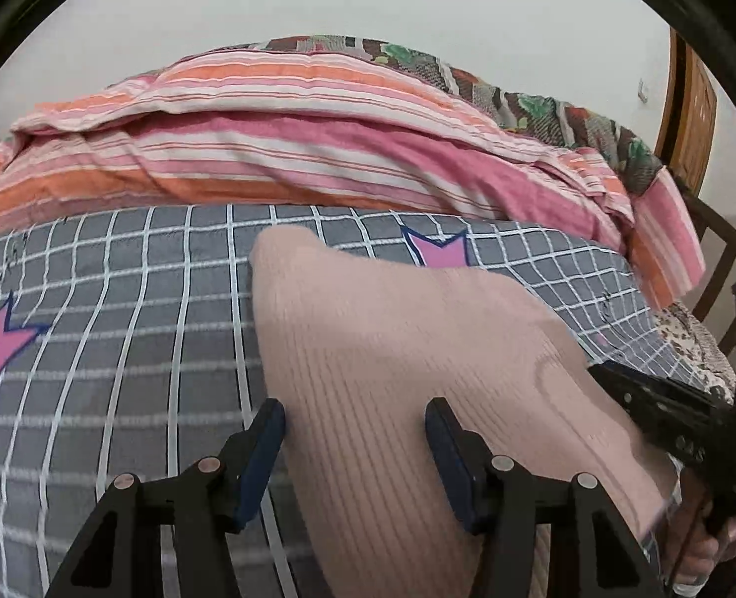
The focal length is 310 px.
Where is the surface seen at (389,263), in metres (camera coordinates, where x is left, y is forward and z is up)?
(-0.017, 0.235, 0.028)

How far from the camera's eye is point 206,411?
0.141m

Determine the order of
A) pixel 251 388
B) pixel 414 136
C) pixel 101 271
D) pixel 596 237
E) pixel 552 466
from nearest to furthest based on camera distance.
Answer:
1. pixel 552 466
2. pixel 251 388
3. pixel 101 271
4. pixel 414 136
5. pixel 596 237

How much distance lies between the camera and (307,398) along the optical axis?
0.121 meters

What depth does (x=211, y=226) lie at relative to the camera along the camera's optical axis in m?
0.257

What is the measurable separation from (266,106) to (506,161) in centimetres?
30.9

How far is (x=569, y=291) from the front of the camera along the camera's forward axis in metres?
0.329

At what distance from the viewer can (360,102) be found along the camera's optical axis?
0.922ft

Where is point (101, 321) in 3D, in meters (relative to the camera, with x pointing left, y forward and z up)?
(0.209, 0.173, -0.012)

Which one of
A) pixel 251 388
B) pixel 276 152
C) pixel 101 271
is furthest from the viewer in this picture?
pixel 276 152

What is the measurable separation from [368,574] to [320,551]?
0.021 metres

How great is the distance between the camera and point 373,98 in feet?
0.939

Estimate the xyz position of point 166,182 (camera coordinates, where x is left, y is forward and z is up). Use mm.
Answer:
(210, 257, 129)

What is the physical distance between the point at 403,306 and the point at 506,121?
48.2 centimetres

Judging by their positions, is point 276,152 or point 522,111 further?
point 522,111

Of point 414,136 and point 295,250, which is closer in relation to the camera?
point 295,250

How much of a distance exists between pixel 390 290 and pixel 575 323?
237 mm

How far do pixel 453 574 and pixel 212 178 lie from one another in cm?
35.5

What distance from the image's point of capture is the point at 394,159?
0.317 m

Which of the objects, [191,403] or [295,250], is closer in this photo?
[191,403]

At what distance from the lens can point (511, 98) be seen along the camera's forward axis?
1.494 feet

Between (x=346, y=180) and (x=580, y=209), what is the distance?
378mm

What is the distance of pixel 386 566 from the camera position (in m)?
0.069
